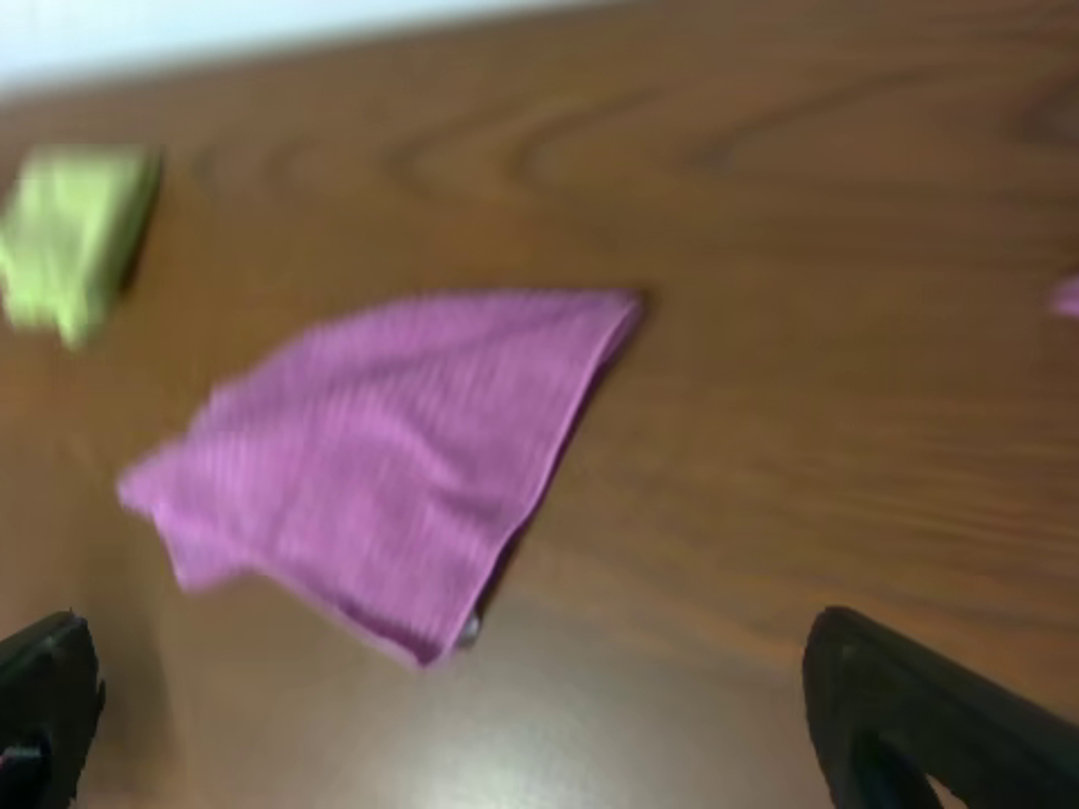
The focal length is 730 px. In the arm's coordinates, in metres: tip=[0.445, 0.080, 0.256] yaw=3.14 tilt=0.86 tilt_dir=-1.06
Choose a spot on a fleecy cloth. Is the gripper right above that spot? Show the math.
Fleecy cloth: at (349, 482)
Spot straight below the gripper: (744, 634)
Gap right in the picture ~ -0.213 m
Gap up in the picture ~ 0.084 m
Picture right, in the arm's axes = (cos(yaw), sin(yaw)) = (cos(3.14), sin(3.14)) = (-1.000, 0.002)
Picture up, in the arm's axes = (-sin(yaw), cos(yaw)) = (-0.002, -1.000)
Move = gap right * picture right + gap up * picture up = -0.213 * (-1.000, 0.002) + 0.084 * (-0.002, -1.000) = (0.213, -0.084) m
Target = tip + move = (0.445, 0.080) + (0.213, -0.084) = (0.658, -0.004) m
Length of the move = sqrt(0.213**2 + (-0.084)**2) = 0.229 m
Lined up (within 0.02 m)? 0.229 >= 0.02, so no
